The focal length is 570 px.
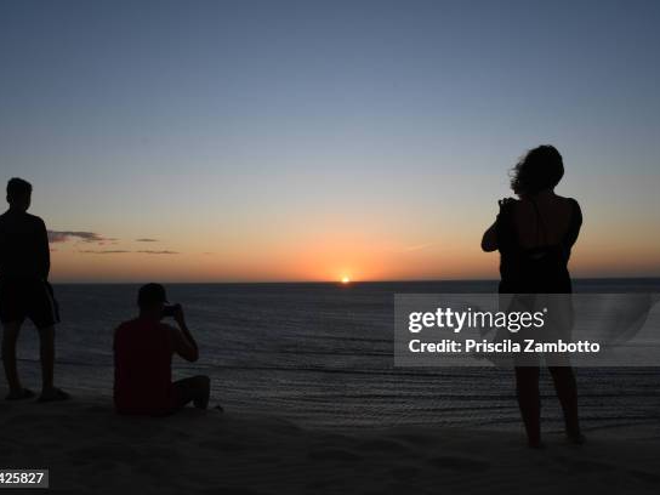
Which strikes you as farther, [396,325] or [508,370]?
[396,325]

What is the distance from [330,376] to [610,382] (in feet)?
17.6

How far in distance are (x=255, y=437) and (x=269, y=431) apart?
9.9 inches

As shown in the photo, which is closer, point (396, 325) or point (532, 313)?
point (532, 313)

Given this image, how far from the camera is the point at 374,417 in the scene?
7873mm

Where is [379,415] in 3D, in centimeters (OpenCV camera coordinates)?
(69, 236, 805)

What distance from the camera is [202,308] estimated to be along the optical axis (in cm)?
4739

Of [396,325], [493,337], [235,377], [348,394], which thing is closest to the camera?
[493,337]

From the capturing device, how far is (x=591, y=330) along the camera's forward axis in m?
22.1

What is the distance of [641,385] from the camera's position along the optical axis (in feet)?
34.6

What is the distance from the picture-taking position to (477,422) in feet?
25.3

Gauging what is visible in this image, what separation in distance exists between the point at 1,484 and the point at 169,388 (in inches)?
70.1

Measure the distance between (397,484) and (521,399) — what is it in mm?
1235

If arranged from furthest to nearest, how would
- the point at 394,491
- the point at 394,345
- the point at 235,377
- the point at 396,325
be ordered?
1. the point at 396,325
2. the point at 394,345
3. the point at 235,377
4. the point at 394,491

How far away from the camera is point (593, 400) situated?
9.25 metres

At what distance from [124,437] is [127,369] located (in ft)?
2.23

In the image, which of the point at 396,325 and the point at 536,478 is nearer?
the point at 536,478

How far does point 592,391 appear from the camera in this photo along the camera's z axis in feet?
32.9

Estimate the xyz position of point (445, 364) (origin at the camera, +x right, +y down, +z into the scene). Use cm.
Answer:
(268, 272, 1329)

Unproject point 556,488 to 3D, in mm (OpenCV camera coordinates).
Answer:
(1378, 1467, 3496)

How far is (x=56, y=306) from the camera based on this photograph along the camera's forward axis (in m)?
5.61

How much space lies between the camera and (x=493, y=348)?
4173 mm

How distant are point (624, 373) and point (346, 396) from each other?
20.4 ft
